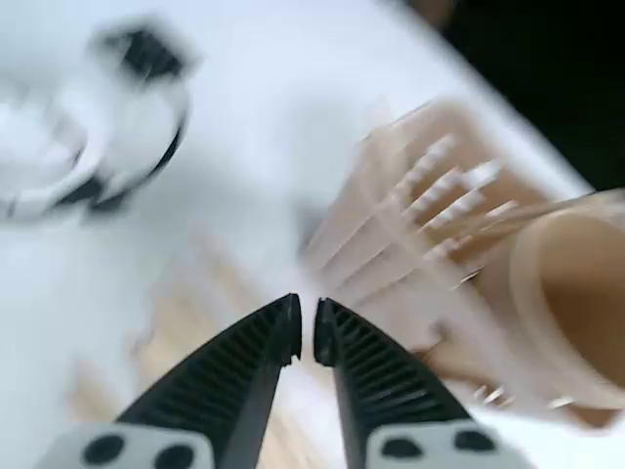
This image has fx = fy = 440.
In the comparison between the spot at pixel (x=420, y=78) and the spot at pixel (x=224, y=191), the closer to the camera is the spot at pixel (x=224, y=191).
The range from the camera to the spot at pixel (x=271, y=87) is 362 mm.
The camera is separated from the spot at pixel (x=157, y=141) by 326 mm.
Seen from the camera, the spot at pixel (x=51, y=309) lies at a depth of 276 mm.
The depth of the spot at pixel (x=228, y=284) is 306 mm.
